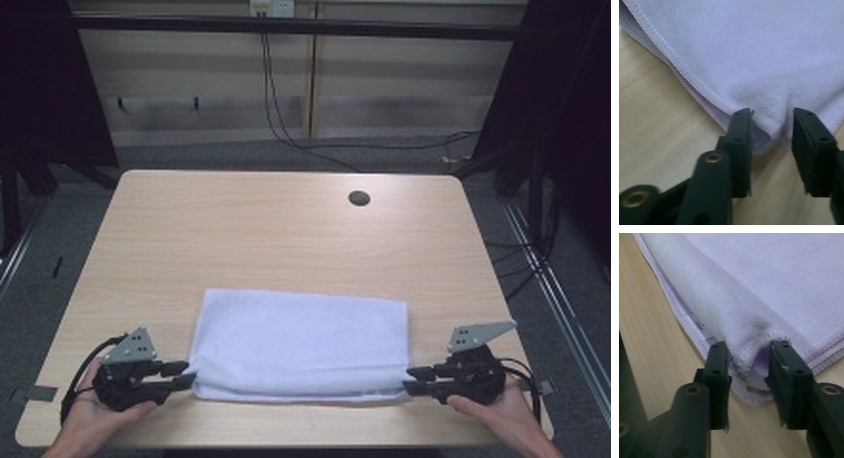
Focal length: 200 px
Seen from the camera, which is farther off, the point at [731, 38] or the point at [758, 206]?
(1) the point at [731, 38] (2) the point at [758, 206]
1

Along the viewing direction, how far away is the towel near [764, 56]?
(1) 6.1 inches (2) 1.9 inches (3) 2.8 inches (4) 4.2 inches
1

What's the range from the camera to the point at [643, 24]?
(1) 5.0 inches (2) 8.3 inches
1

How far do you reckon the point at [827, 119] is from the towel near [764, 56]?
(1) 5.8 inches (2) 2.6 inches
2

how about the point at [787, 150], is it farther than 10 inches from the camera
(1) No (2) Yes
1

